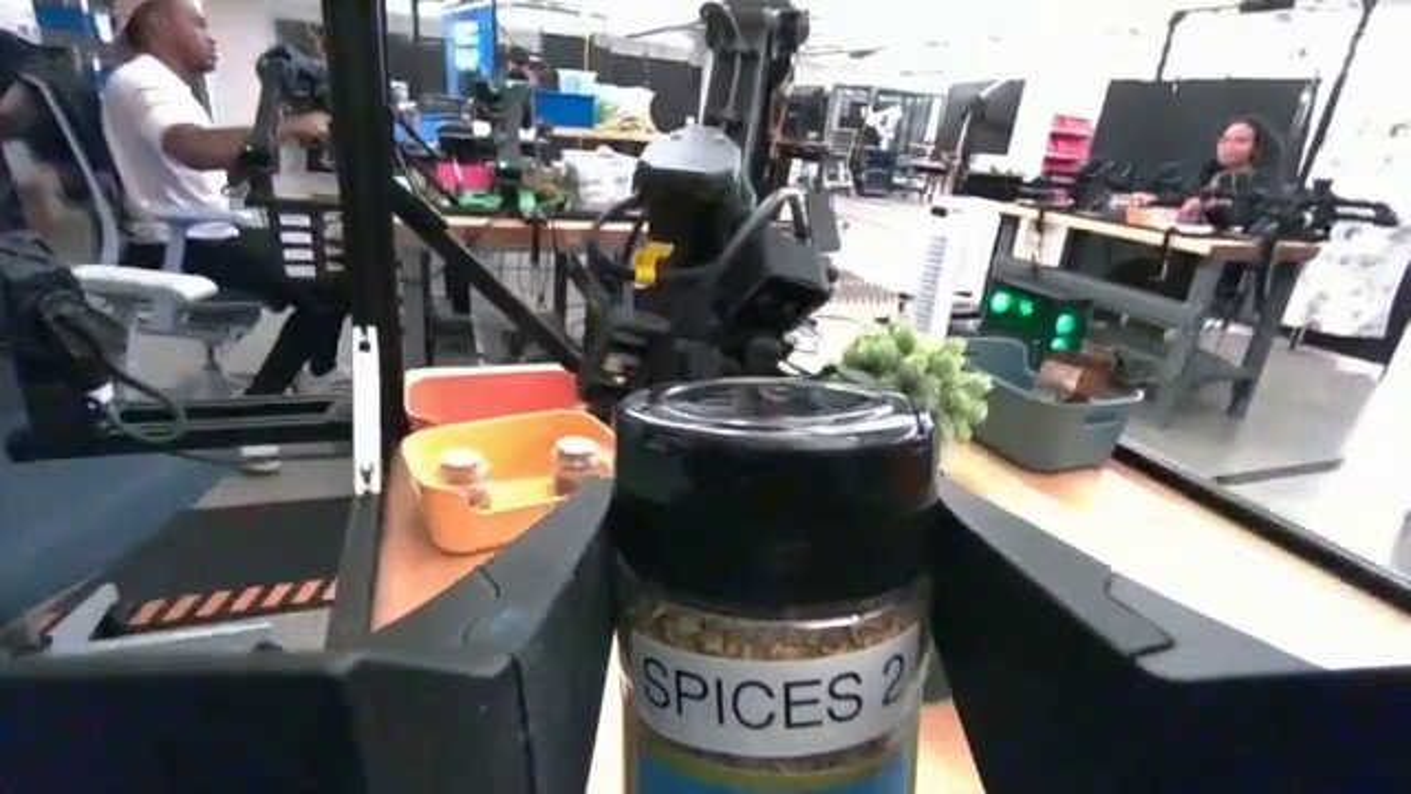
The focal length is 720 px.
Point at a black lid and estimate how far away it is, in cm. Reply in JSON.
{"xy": [772, 473], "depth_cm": 7.9}
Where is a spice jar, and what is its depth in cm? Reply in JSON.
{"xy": [772, 576], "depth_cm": 8.1}
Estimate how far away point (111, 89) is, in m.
2.069
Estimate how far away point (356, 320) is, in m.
0.629
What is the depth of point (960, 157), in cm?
440.9
